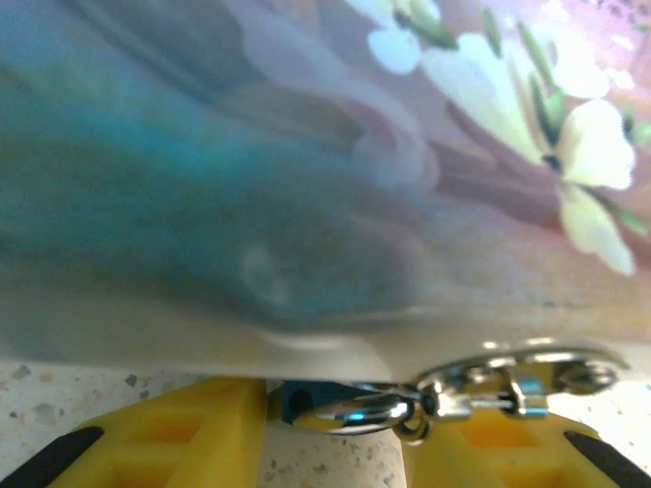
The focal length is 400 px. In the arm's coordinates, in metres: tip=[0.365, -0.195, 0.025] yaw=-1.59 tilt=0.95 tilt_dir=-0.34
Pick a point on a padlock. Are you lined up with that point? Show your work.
Padlock: pixel (300, 400)
Spot straight below the gripper: (330, 388)
Offset right in the picture ~ -0.008 m
Offset up in the picture ~ -0.002 m
Picture right, in the arm's axes = (cos(yaw), sin(yaw)) = (cos(-1.59), sin(-1.59)) = (-0.019, -1.000)
Picture up, in the arm's axes = (-sin(yaw), cos(yaw)) = (1.000, -0.019)
Move = offset right * picture right + offset up * picture up = -0.008 * (-0.019, -1.000) + (-0.002) * (1.000, -0.019) = (-0.002, 0.008) m
Target = tip + move = (0.365, -0.195) + (-0.002, 0.008) = (0.363, -0.187) m
Distance to move = sqrt((-0.002)**2 + 0.008**2) = 0.008 m
Lined up (within 0.02 m)? 0.008 < 0.02, so yes
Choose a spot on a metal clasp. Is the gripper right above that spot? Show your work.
Metal clasp: pixel (519, 379)
Spot straight below the gripper: (330, 388)
Offset right in the picture ~ 0.013 m
Offset up in the picture ~ -0.001 m
Picture right, in the arm's axes = (cos(yaw), sin(yaw)) = (cos(-1.59), sin(-1.59)) = (-0.019, -1.000)
Picture up, in the arm's axes = (-sin(yaw), cos(yaw)) = (1.000, -0.019)
Move = offset right * picture right + offset up * picture up = 0.013 * (-0.019, -1.000) + (-0.001) * (1.000, -0.019) = (-0.001, -0.013) m
Target = tip + move = (0.365, -0.195) + (-0.001, -0.013) = (0.364, -0.208) m
Distance to move = sqrt((-0.001)**2 + (-0.013)**2) = 0.013 m
Lined up (within 0.02 m)? 0.013 < 0.02, so yes
